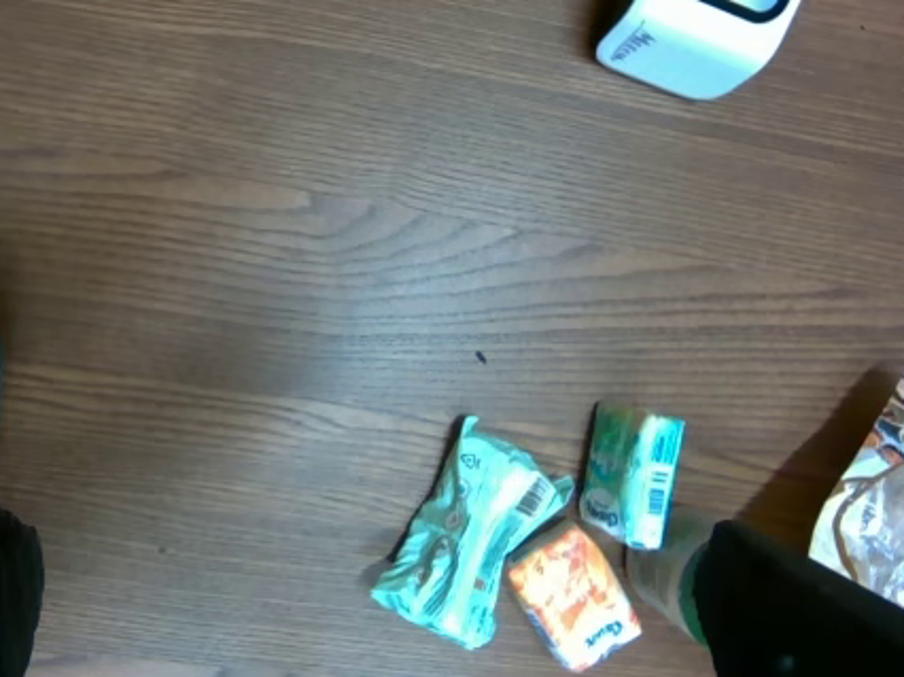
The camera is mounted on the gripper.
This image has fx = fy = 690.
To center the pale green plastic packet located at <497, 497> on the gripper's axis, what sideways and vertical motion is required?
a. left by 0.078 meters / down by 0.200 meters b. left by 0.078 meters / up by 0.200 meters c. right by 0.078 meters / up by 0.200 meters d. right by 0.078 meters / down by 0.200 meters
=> d. right by 0.078 meters / down by 0.200 meters
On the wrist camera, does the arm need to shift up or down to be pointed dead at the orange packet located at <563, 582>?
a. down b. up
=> a. down
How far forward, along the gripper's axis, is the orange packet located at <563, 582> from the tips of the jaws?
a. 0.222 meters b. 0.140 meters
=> a. 0.222 meters
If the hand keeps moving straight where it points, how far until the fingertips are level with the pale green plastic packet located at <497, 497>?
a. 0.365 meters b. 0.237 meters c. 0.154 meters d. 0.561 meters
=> b. 0.237 meters
